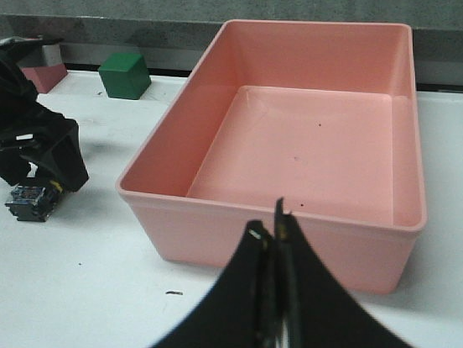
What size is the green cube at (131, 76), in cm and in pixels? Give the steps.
Real span ~ 6.8 cm
Edge pixels: (100, 76), (148, 76)
Span in the image = 148 - 100 = 48 px
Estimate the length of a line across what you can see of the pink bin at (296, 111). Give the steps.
Real span ~ 23.8 cm
Edge pixels: (138, 152), (420, 159)
Span in the image = sqrt((420 - 138)**2 + (159 - 152)**2) = 282 px
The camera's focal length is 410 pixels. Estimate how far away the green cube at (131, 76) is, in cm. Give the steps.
Distance = focal length * real span / span in the image = 410 * 6.8 / 48 = 58.1 cm
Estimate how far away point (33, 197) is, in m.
0.44
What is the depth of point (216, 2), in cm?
63.1
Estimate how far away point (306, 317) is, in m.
0.07
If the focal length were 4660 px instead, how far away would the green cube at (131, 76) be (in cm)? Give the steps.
Distance = focal length * real span / span in the image = 4660 * 6.8 / 48 = 660.2 cm
